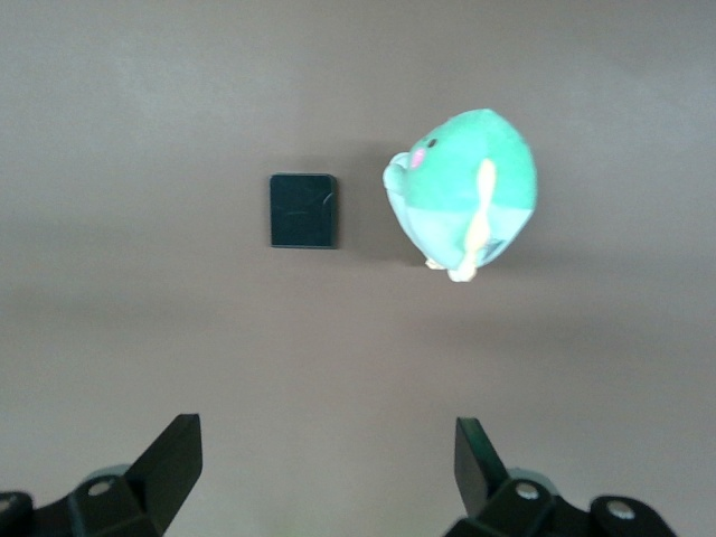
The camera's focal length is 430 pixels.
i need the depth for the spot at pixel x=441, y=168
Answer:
The camera is 0.324 m from the spot at pixel x=441, y=168.
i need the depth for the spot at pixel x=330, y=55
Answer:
The camera is 0.456 m from the spot at pixel x=330, y=55.
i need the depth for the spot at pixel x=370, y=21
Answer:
The camera is 0.447 m from the spot at pixel x=370, y=21.
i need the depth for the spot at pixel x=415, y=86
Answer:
The camera is 0.461 m from the spot at pixel x=415, y=86.
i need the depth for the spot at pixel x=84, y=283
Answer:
The camera is 0.528 m from the spot at pixel x=84, y=283.
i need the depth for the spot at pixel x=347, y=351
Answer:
The camera is 0.541 m from the spot at pixel x=347, y=351.
